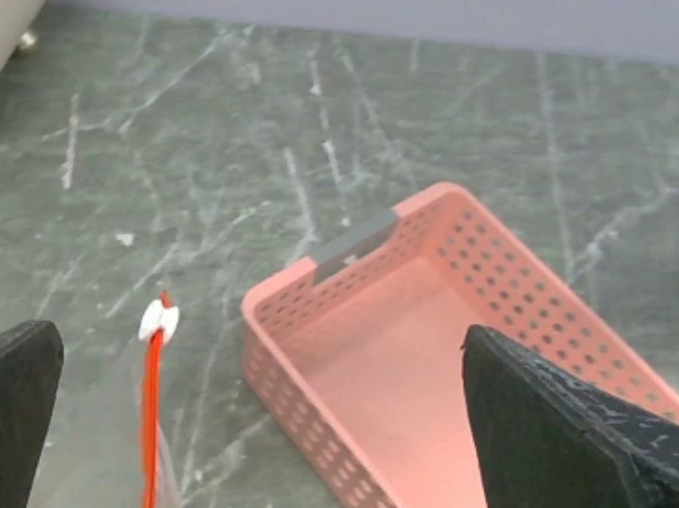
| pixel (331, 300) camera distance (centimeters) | 54.4 |
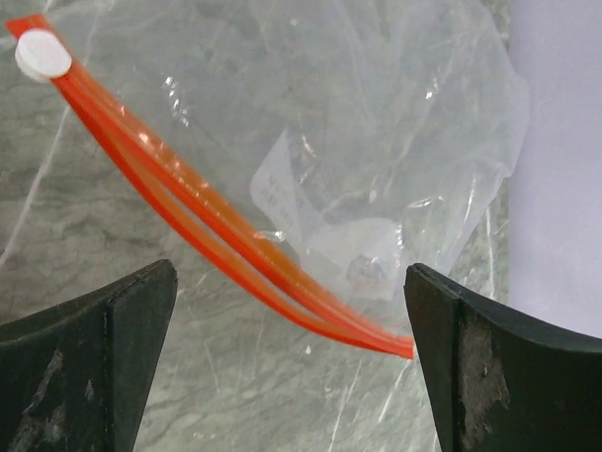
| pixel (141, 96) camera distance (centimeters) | 20.5 |
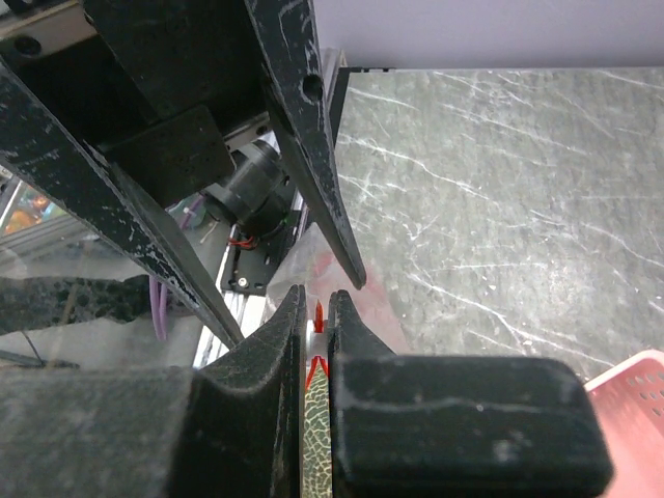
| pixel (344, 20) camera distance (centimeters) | 57.1 |
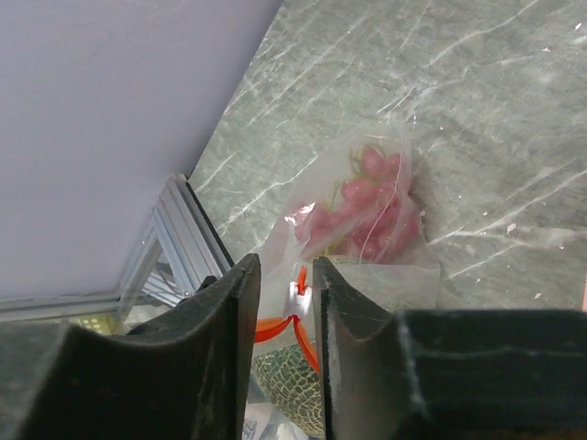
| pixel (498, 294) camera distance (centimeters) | 25.7 |
